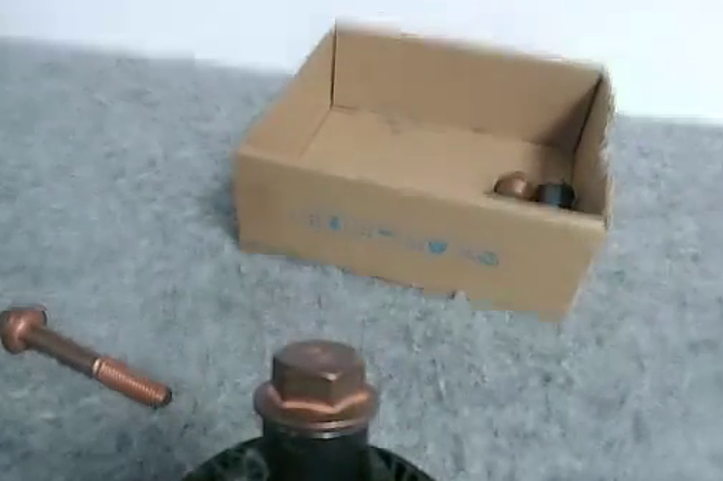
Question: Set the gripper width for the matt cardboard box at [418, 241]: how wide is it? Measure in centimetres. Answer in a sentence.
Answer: Measured across, the matt cardboard box at [418, 241] comes to 15.8 cm.

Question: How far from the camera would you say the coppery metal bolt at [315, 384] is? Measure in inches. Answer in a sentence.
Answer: Along the camera's viewing axis, the coppery metal bolt at [315, 384] is 4.3 in out.

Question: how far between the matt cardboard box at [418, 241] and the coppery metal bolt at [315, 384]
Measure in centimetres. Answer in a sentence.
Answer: Between the matt cardboard box at [418, 241] and the coppery metal bolt at [315, 384], the distance is 17.4 cm.

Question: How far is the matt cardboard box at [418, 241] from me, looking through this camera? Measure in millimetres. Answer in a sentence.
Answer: In this image, the depth of the matt cardboard box at [418, 241] is roughly 272 mm.

